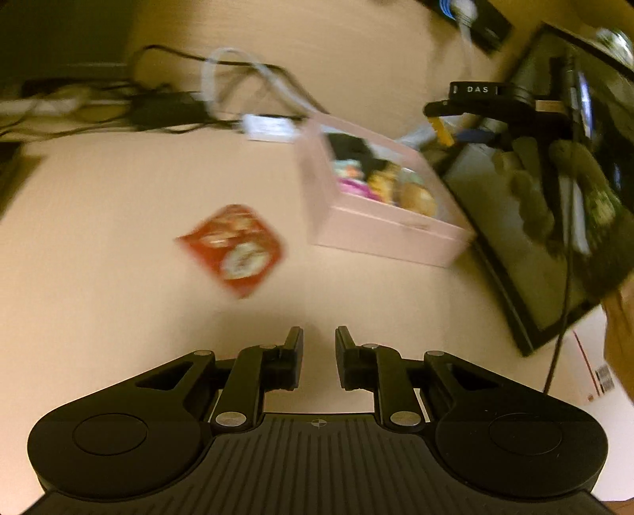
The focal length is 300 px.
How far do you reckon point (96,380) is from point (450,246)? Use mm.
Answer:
358
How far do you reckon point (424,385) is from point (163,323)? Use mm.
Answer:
162
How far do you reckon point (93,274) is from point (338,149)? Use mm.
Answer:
272
